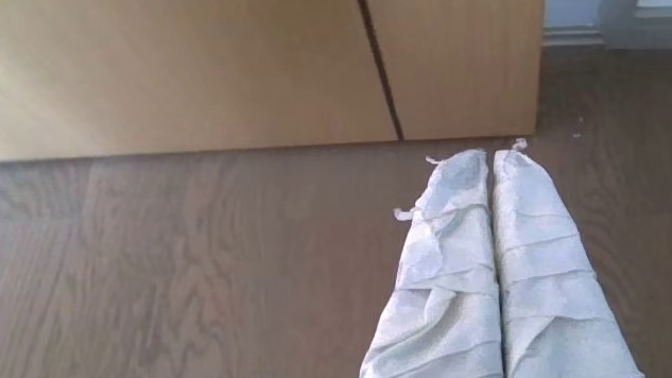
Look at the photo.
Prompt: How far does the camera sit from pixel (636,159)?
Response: Depth: 75.4 centimeters.

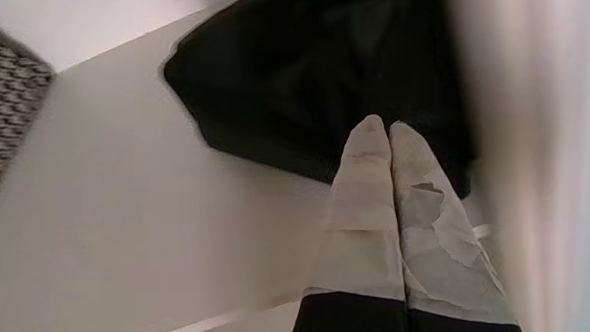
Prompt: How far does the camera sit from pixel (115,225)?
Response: Depth: 51.5 centimeters.

